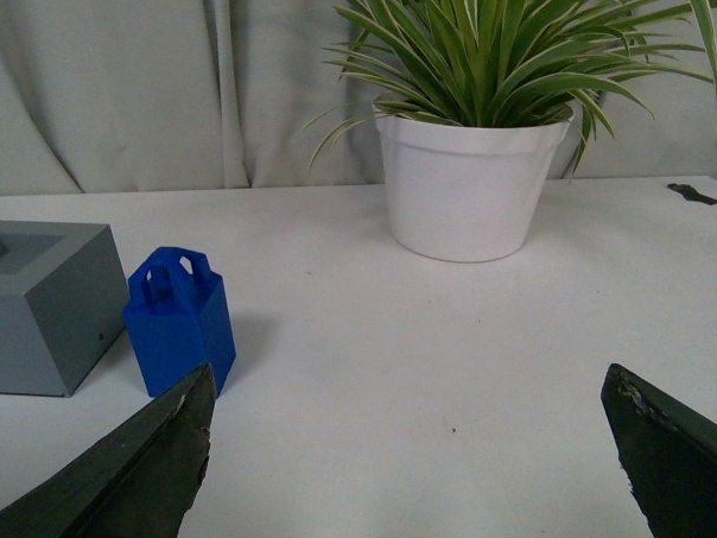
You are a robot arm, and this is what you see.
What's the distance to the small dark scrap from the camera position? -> 0.619 metres
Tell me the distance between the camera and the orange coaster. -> This photo doesn't show any orange coaster.
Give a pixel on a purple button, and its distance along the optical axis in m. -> There isn't a purple button in this view.
